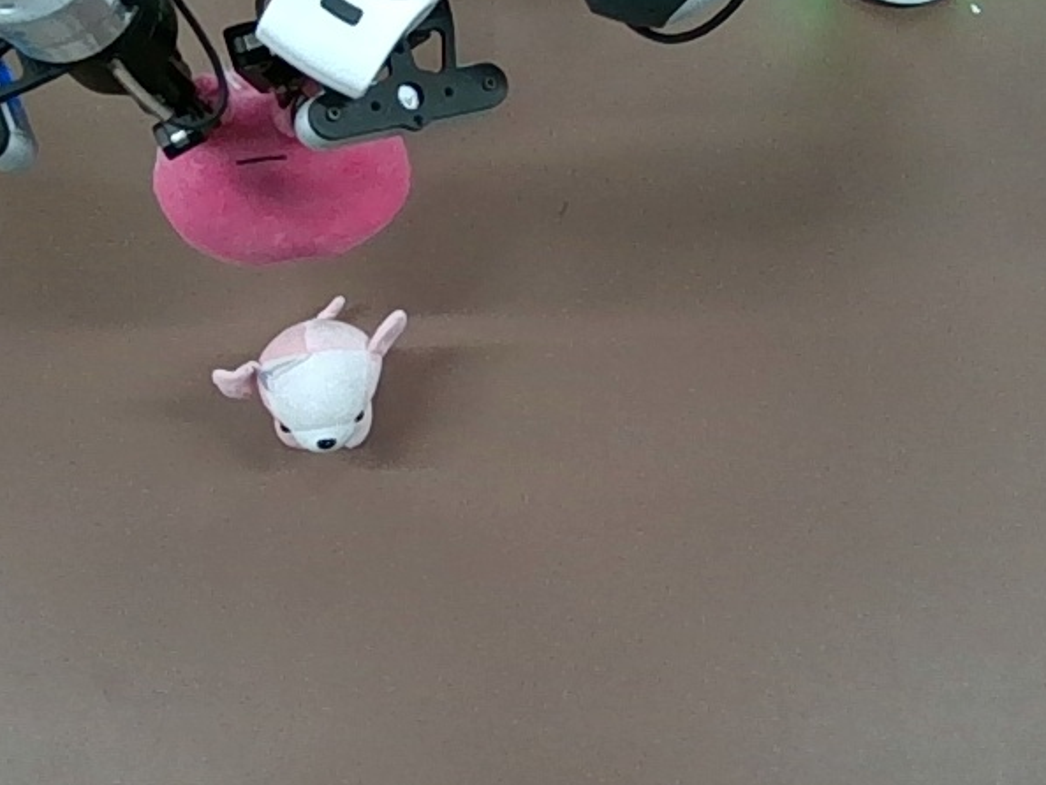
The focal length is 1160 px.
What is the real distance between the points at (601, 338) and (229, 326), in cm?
36.9
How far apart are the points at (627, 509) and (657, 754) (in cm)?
21.6
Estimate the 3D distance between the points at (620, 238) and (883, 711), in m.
0.504
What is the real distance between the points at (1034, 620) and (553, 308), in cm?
51.9
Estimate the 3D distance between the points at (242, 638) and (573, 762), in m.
0.313
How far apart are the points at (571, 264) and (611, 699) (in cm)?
42.5
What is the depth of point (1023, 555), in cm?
105.9
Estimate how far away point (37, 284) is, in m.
1.178
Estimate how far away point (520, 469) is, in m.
1.098
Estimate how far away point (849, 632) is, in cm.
103.6
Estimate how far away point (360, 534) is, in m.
1.080
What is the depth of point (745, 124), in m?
1.225
